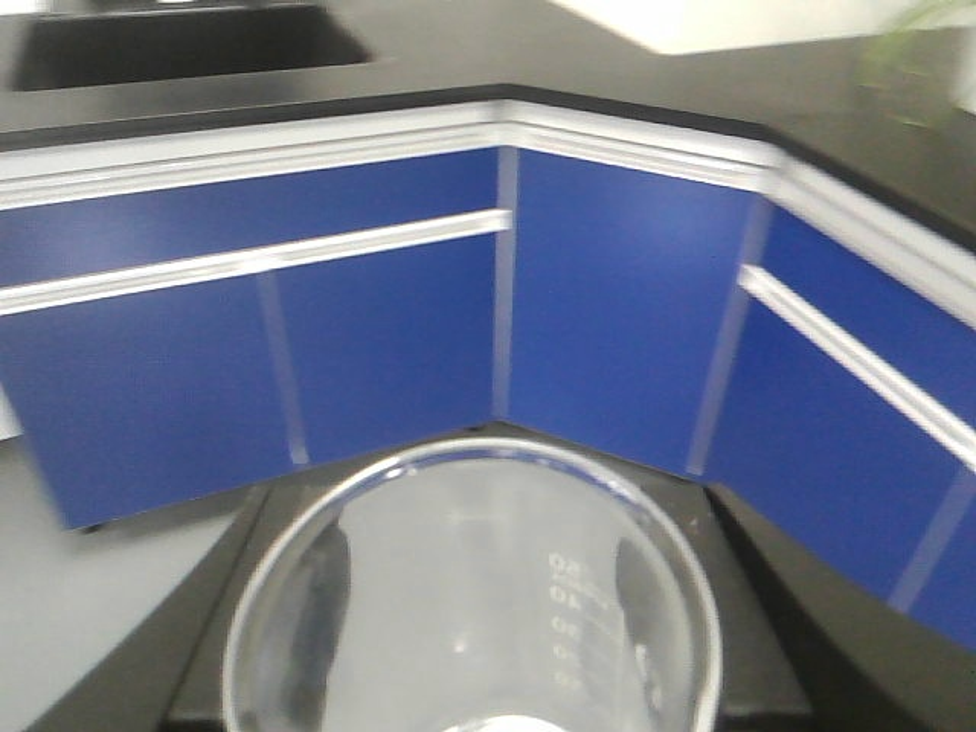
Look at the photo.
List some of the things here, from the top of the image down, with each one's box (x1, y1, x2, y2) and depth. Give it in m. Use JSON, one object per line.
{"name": "black stovetop", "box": [0, 0, 976, 252], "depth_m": 1.049}
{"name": "blue kitchen cabinet", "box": [0, 149, 497, 287], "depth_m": 0.997}
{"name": "blue kitchen cabinet", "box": [509, 152, 755, 473], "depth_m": 1.179}
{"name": "blue kitchen cabinet", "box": [762, 209, 976, 424], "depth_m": 0.846}
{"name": "blue kitchen cabinet", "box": [276, 236, 494, 464], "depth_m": 1.271}
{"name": "blue kitchen cabinet", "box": [0, 278, 291, 526], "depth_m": 1.151}
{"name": "blue kitchen cabinet", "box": [706, 302, 959, 599], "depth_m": 1.074}

